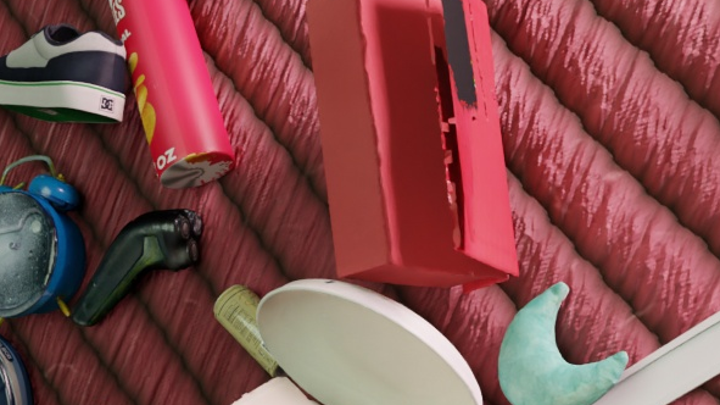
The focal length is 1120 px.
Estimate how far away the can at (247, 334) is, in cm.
91.7
